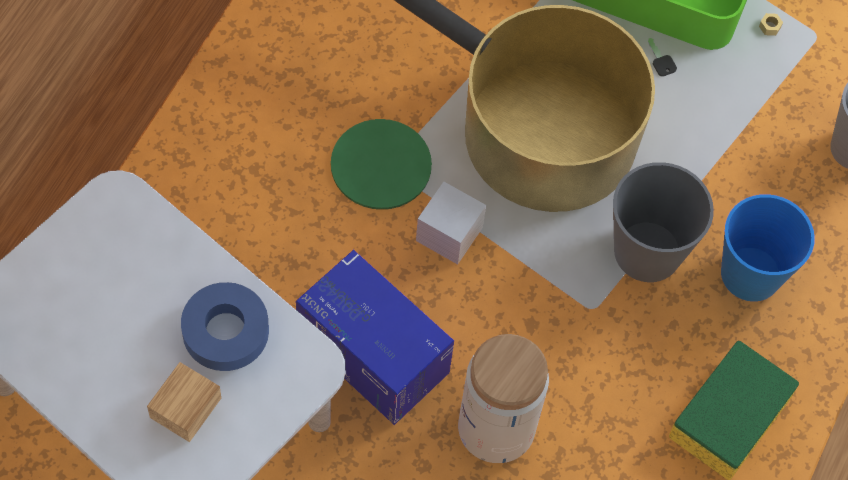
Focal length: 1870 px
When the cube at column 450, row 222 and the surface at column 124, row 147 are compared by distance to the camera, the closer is the cube at column 450, row 222.
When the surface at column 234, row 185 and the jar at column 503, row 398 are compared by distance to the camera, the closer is the jar at column 503, row 398.
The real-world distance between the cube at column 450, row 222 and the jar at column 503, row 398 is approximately 0.23 m.
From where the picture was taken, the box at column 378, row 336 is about 1.60 m away.
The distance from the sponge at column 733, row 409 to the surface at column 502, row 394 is 0.24 m.
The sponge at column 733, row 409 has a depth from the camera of 1.63 m.
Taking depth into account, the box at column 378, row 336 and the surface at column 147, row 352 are 0.20 m apart.
